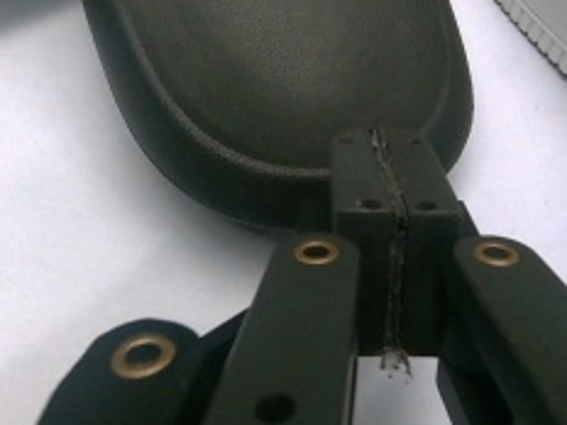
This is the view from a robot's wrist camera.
- Please tell me the depth of the surface at (13, 59) as seen from the camera. I need it in metres. Roughly is fine. Return JSON.
- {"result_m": 0.16}
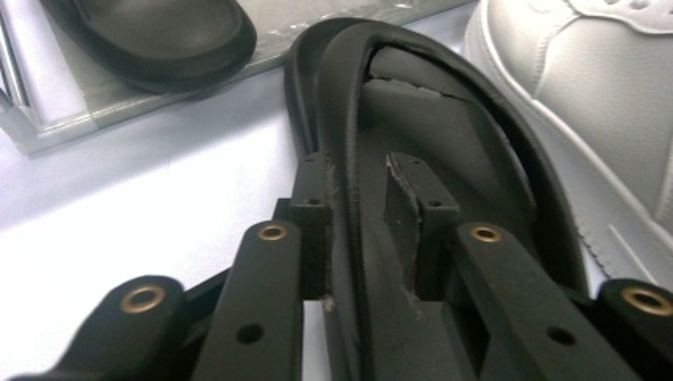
- Please tell me the depth of the surface at (637, 121) as seen from the camera. I need it in metres. Roughly is fine. Return JSON.
- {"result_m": 0.15}
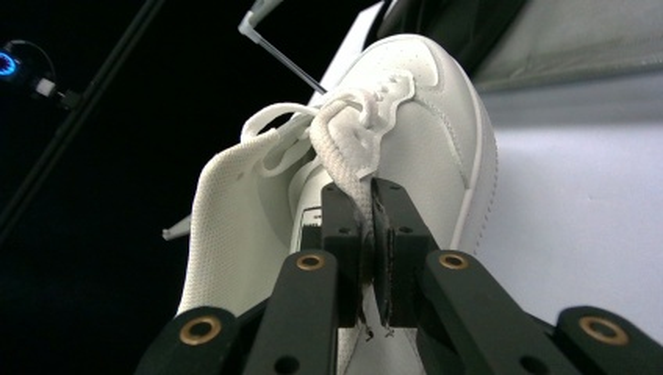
- Please tell me the depth of the surface at (560, 182) as seen from the camera. I need it in metres. Roughly is fine. Return JSON.
- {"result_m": 0.23}
